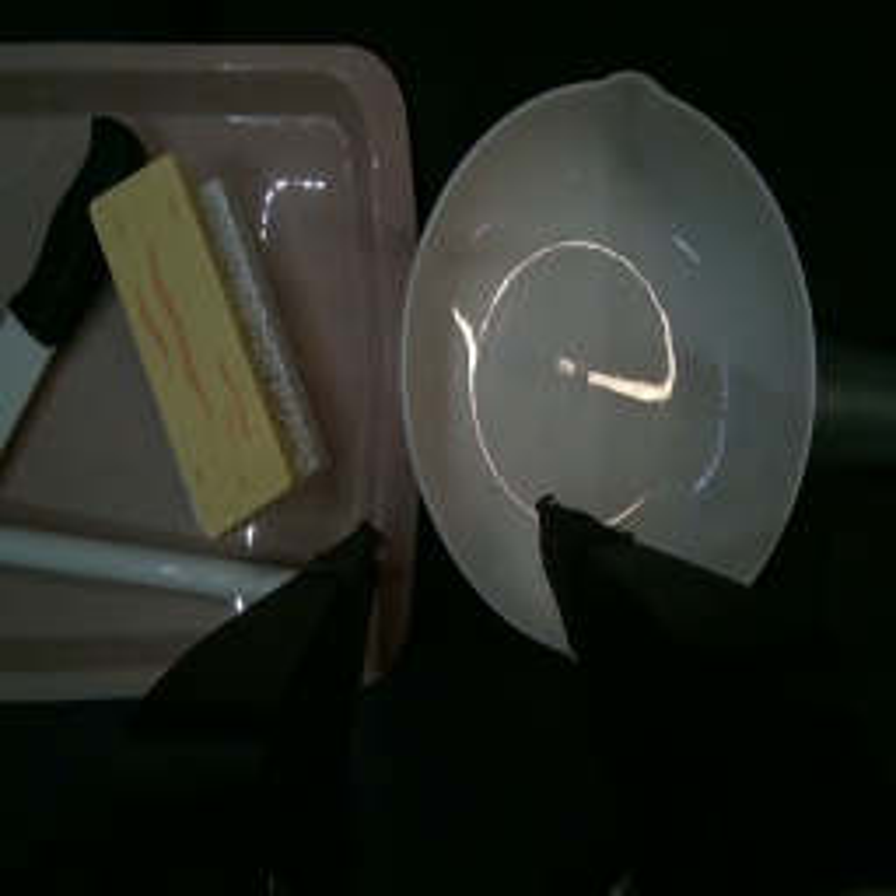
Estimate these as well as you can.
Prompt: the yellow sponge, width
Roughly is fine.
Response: Approximately 3 cm.

